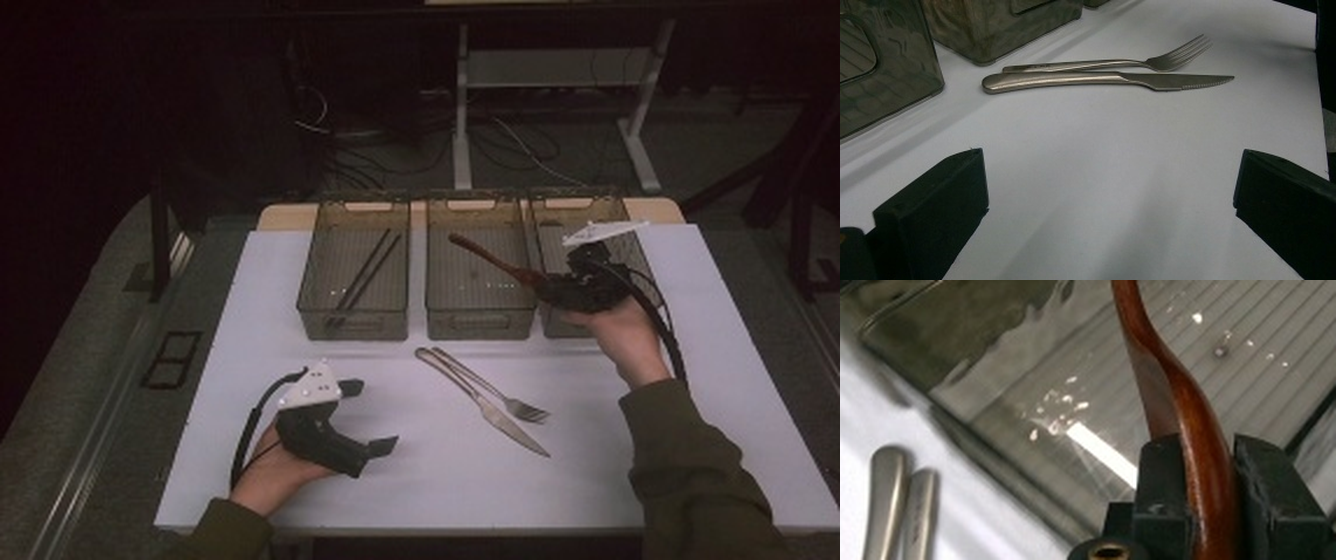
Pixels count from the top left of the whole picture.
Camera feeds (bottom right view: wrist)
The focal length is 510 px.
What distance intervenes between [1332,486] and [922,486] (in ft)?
0.607

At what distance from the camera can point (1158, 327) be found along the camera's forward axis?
0.279 metres

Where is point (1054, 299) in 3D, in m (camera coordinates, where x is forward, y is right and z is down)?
(0.278, -0.017, -0.065)

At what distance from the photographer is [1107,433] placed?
0.799ft

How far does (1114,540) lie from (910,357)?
0.188 meters

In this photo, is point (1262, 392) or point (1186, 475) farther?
point (1262, 392)

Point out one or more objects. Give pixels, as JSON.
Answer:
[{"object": "spoon", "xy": [1175, 426]}]

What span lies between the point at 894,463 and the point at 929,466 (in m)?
0.015

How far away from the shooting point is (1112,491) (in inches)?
8.88

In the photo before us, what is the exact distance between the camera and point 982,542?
224 mm

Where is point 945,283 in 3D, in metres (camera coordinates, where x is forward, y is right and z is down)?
(0.234, -0.061, -0.060)

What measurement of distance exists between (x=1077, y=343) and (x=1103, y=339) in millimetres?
14

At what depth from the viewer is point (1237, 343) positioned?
263 millimetres

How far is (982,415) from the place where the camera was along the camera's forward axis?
265 mm

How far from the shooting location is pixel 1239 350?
0.853 feet

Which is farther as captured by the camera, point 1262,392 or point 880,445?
point 880,445

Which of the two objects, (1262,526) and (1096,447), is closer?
(1262,526)

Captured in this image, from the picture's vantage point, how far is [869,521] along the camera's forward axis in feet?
0.777
